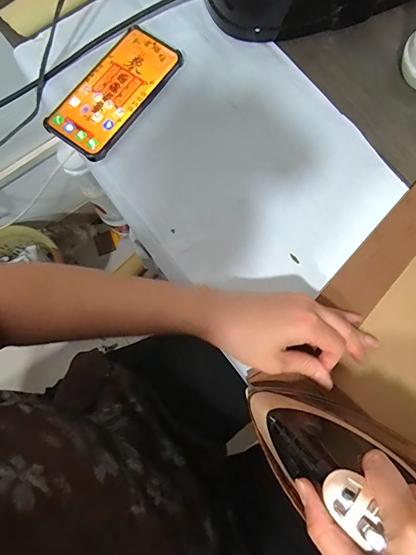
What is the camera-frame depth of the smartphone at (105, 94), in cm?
43.6
